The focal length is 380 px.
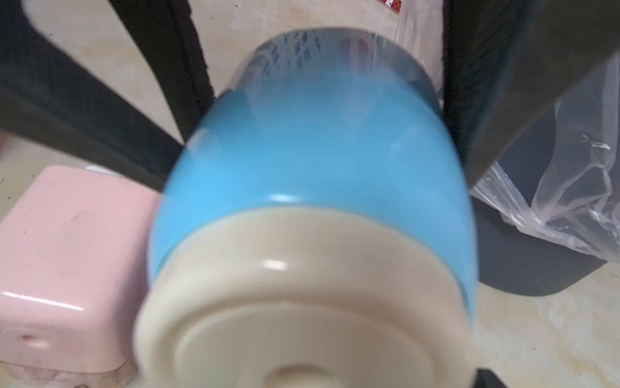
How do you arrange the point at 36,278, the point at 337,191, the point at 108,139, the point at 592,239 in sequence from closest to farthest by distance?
the point at 337,191 → the point at 108,139 → the point at 36,278 → the point at 592,239

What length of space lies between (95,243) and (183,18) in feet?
0.339

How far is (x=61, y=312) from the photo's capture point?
14.7cm

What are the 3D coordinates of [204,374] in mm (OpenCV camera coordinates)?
(-14, 22, 52)

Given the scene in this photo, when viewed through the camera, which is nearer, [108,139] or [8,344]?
[108,139]

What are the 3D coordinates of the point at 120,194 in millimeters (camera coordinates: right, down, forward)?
(-83, 0, 177)

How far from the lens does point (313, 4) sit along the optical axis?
53.3cm

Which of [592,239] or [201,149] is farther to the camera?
[592,239]

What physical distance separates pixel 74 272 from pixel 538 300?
316mm

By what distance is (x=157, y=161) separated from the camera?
0.081m

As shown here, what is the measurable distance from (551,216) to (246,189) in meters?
0.231

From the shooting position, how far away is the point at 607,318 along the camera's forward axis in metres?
0.304

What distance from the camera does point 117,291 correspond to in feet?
0.508

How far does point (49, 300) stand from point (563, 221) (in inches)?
10.02

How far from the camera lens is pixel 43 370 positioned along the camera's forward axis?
0.562 ft

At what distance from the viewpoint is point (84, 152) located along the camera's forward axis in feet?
0.233

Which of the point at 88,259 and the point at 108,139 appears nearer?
the point at 108,139

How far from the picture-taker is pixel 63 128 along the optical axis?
64mm

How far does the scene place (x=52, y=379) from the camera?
179 millimetres

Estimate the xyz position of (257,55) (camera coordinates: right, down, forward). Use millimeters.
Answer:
(-10, -26, 76)

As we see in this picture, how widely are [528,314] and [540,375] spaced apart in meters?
0.044

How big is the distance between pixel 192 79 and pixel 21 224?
108mm

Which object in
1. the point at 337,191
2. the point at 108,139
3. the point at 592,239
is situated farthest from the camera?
the point at 592,239
